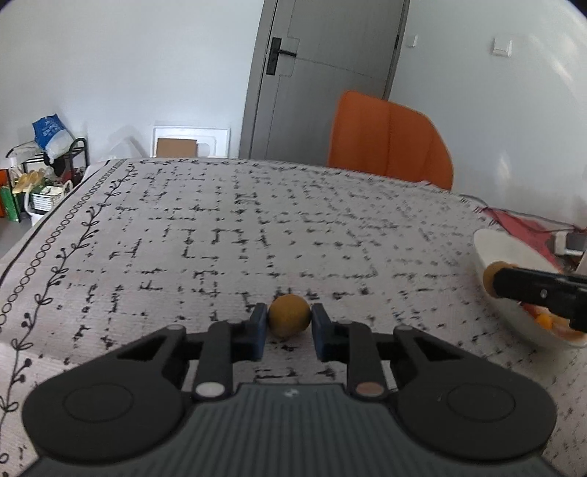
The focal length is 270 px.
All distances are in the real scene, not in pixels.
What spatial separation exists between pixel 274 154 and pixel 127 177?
1.40 metres

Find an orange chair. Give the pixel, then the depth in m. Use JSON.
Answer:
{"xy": [389, 139], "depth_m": 0.747}

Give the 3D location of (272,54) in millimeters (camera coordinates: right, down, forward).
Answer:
(-108, -1068, 1260)

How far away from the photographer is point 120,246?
0.20 meters

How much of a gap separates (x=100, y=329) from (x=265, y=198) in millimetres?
228

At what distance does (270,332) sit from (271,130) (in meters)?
1.56

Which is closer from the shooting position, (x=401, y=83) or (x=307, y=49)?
(x=307, y=49)

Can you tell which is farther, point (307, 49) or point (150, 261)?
point (307, 49)

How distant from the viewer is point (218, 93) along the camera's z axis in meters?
1.34

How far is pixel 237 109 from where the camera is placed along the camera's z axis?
1.42 m

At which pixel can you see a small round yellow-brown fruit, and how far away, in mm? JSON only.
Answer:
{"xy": [289, 321], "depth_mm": 142}

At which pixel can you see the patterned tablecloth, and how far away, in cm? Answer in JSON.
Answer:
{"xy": [220, 235], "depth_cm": 23.4}

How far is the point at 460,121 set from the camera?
3.231 feet

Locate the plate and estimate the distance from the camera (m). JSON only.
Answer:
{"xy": [492, 246], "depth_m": 0.278}

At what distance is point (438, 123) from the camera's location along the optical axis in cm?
112.4

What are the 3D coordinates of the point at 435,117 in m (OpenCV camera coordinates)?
(0.736, -0.648, 1.141)

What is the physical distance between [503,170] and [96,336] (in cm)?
120.3

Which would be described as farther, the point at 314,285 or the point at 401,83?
the point at 401,83

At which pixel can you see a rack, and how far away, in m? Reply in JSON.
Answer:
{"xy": [77, 145], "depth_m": 1.218}

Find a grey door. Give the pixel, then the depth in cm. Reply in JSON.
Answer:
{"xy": [323, 81], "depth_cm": 141.0}

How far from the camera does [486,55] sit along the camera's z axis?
0.74m

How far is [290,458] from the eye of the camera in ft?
0.13

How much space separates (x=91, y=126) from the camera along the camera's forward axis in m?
1.23
